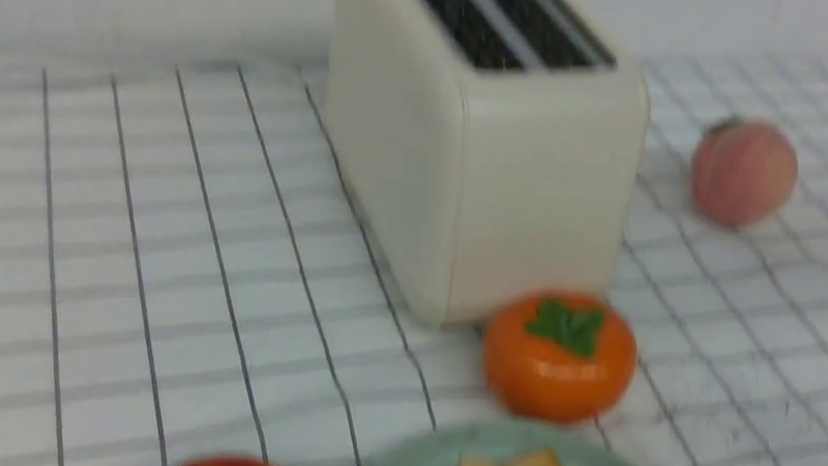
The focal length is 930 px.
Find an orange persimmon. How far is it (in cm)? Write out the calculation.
Pixel: (561, 344)
Edge pixels: (483, 357), (636, 357)
Size in pixels = 636 - 483 = 153 px
Physical size ~ 8.7 cm
Distance = focal length * physical size / size in pixels = 930 * 8.7 / 153 = 52.9 cm
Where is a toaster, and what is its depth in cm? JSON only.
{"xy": [488, 106], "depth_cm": 46.4}
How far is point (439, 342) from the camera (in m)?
0.586
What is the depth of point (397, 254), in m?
0.555
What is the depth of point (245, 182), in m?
0.675
